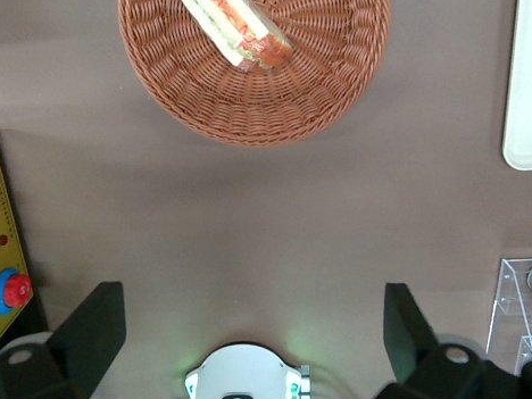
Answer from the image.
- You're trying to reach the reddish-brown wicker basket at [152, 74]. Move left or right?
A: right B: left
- B
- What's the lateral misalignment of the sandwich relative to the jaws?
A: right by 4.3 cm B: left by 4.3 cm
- B
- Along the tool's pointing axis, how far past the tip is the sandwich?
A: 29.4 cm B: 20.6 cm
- A
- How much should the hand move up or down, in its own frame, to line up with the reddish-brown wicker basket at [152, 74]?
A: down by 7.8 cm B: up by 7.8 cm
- B
